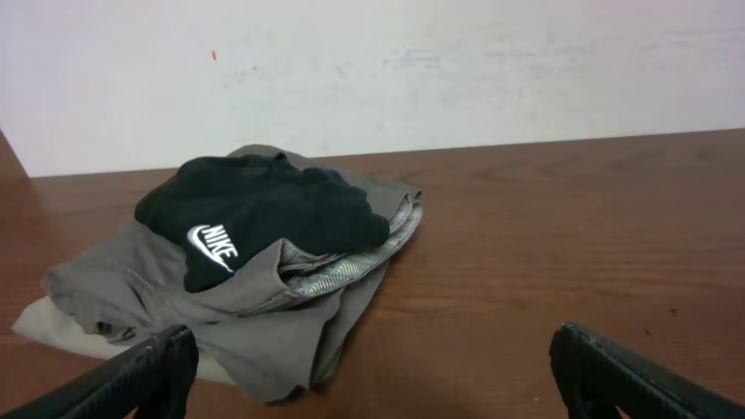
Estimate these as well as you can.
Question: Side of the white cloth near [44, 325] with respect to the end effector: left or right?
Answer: Left.

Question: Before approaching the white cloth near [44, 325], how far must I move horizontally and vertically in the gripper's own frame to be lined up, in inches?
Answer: Left 10.5 inches / down 5.7 inches.

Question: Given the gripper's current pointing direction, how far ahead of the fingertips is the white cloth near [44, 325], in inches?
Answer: 6.2 inches.

